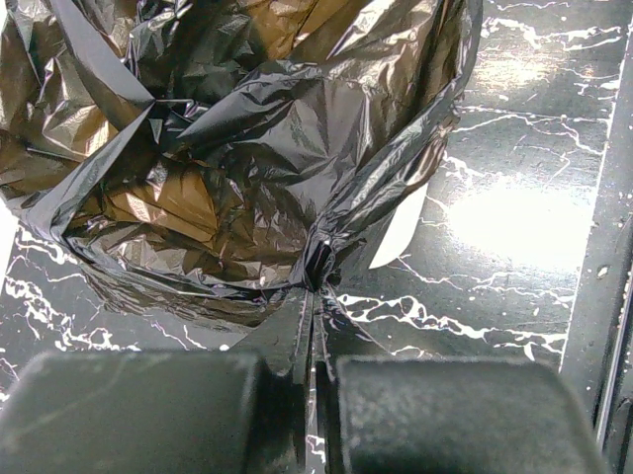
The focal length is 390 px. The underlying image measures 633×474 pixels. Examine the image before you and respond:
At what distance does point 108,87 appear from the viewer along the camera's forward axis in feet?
0.590

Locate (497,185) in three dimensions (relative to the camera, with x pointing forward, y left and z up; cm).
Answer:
(35.9, -16.9, 5.2)

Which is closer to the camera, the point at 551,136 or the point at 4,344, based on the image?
the point at 551,136

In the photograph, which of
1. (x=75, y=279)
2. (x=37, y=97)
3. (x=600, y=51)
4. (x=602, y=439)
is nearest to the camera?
(x=37, y=97)

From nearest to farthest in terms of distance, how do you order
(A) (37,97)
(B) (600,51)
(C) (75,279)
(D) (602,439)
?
(A) (37,97) < (D) (602,439) < (B) (600,51) < (C) (75,279)

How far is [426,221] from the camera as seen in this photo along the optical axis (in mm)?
377

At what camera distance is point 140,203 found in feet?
0.661

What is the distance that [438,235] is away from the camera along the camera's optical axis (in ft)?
1.220

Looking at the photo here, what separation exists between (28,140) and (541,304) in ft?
1.296

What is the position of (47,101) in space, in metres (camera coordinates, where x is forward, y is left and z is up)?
(0.213, 0.151, 0.078)

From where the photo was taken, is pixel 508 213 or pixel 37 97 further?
pixel 508 213

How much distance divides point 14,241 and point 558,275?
2.272ft

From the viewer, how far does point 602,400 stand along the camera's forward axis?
31.9 cm

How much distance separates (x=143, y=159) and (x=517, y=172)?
1.042 ft

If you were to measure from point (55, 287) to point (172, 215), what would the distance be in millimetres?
427

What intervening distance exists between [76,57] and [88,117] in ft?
0.148

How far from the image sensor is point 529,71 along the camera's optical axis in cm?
36.0

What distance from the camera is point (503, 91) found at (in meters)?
0.365

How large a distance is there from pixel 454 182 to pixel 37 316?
56.9 cm

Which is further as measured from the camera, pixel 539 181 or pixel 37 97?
pixel 539 181

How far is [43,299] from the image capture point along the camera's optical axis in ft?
1.736

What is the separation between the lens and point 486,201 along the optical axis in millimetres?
361

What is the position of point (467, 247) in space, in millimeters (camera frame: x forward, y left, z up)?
(363, -141, -6)
